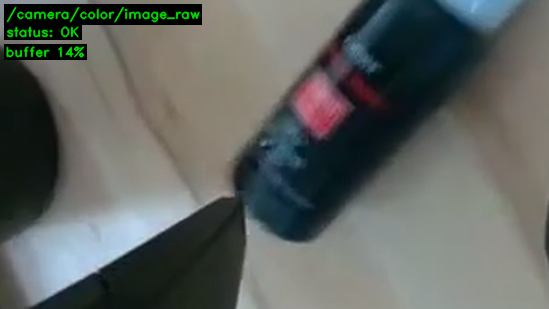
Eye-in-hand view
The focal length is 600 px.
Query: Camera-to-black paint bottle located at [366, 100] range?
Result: 0.142 m
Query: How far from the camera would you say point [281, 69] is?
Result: 0.188 m
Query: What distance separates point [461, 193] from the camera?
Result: 0.167 m
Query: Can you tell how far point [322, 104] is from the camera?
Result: 0.147 m
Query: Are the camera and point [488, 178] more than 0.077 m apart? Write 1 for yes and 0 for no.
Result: 1
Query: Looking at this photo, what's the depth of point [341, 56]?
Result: 0.144 m
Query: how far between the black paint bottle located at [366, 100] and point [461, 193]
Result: 0.046 m
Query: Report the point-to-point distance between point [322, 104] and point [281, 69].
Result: 0.044 m
